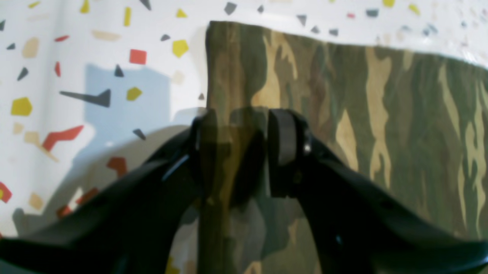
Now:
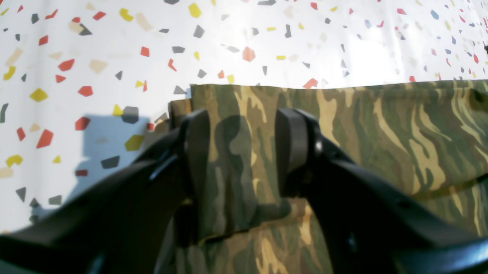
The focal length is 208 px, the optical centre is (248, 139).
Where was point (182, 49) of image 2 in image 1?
out of view
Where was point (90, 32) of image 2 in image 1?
out of view
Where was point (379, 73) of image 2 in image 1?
out of view
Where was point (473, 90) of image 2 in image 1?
out of view
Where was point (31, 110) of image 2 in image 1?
out of view
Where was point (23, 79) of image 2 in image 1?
out of view
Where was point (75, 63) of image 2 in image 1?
out of view
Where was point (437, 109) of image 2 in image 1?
out of view
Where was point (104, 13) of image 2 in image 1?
out of view
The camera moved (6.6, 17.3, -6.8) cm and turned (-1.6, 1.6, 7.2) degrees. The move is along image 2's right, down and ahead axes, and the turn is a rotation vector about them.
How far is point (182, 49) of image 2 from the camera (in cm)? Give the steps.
Match in image 1: out of view, so can't triangulate
Estimated depth ≈ 17.5 cm
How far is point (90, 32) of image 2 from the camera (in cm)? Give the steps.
Match in image 1: out of view, so can't triangulate
Estimated depth ≈ 16.1 cm
